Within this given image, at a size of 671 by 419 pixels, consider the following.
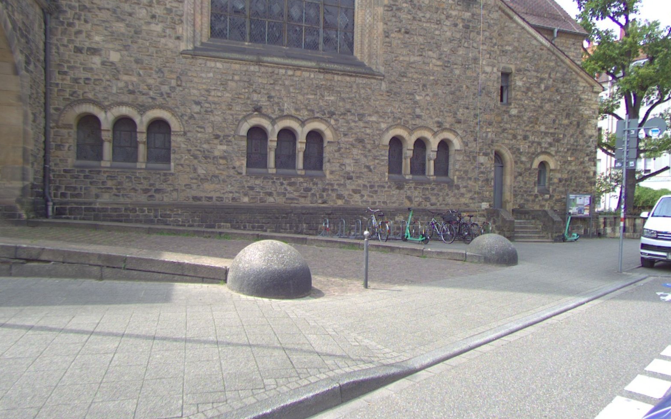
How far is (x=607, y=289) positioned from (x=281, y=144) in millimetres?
10461

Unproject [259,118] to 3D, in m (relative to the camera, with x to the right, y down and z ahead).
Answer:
(-2.61, -2.98, 14.45)

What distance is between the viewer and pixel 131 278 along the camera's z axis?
253 inches

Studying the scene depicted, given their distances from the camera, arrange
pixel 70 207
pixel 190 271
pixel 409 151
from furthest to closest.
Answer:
pixel 409 151 → pixel 70 207 → pixel 190 271

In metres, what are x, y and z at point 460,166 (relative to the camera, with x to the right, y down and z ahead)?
(4.86, -1.61, 17.06)

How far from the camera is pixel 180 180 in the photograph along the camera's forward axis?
1364 cm

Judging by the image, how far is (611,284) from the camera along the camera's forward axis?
866 centimetres

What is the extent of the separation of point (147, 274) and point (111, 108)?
28.3ft

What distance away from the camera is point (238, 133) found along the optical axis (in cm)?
1418

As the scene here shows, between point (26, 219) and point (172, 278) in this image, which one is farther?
point (26, 219)

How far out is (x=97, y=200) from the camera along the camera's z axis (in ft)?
41.9

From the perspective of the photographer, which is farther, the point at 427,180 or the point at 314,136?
the point at 427,180

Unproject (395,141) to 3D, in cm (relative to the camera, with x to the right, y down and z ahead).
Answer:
(229, -251, 1659)

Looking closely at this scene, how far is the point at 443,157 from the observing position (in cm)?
1732

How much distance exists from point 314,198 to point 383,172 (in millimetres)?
2834

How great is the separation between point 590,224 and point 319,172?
1348cm

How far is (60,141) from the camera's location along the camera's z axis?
40.9 ft

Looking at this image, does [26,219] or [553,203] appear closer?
[26,219]

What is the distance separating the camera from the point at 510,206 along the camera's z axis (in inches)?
755

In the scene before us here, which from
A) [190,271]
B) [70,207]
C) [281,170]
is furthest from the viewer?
[281,170]

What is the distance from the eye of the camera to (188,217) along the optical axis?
13.6m

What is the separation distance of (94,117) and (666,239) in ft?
53.2

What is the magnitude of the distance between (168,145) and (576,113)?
1780 centimetres
